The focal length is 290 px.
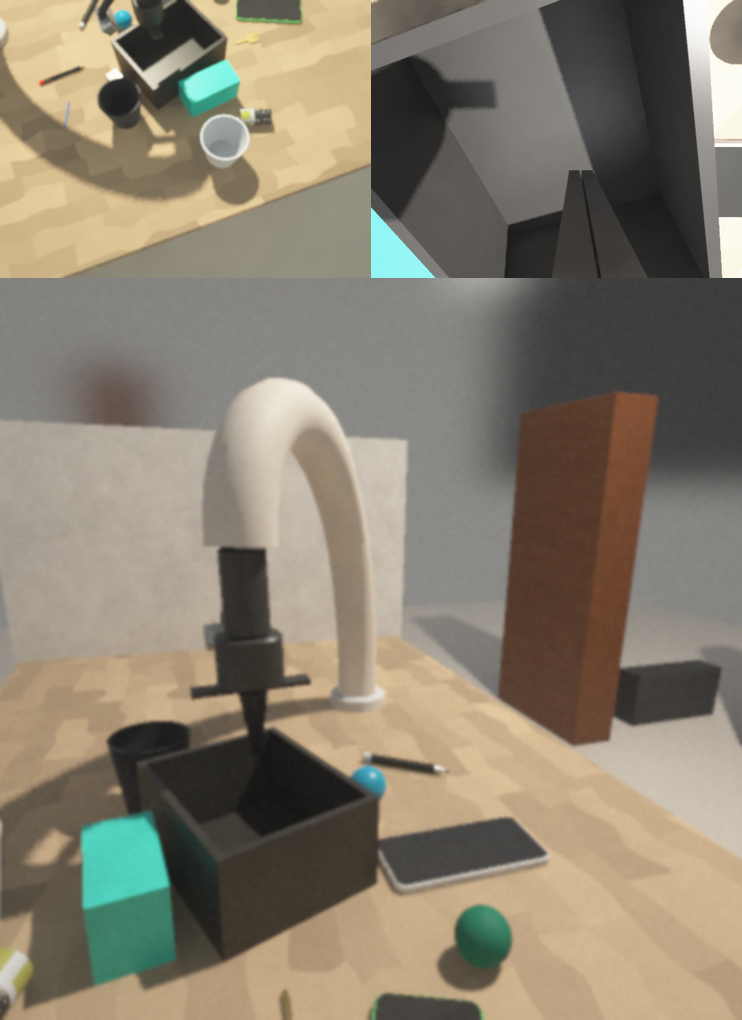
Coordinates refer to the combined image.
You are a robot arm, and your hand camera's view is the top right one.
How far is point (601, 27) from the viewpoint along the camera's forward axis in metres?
0.17

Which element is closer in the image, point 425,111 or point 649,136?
point 425,111

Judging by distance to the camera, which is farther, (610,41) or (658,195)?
(658,195)

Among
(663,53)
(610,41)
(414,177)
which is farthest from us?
(610,41)

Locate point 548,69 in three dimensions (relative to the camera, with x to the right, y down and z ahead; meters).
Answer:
(-0.005, -0.044, 0.181)

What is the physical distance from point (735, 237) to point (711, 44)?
0.640 feet

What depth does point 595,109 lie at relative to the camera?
19.7cm

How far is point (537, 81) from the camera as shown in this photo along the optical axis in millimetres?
185

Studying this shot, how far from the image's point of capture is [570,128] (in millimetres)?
203

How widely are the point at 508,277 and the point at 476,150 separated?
0.10 meters

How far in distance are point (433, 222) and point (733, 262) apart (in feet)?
0.98

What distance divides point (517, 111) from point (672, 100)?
0.10 meters

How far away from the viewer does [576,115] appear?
198mm

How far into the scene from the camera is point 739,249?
0.927 ft

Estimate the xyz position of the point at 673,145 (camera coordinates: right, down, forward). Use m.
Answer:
(0.061, 0.003, 0.149)

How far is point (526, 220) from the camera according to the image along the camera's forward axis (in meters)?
0.25

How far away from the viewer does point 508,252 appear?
23.3 cm
